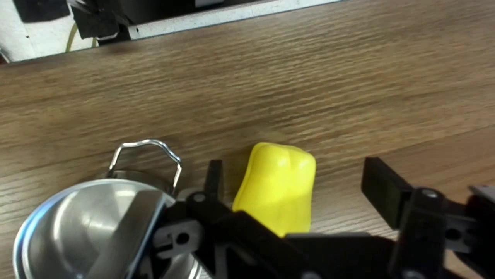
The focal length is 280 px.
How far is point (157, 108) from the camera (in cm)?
17.6
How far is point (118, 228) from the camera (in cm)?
9.7
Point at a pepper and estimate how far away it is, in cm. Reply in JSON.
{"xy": [282, 181], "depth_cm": 16.1}
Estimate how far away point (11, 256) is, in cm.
18.6
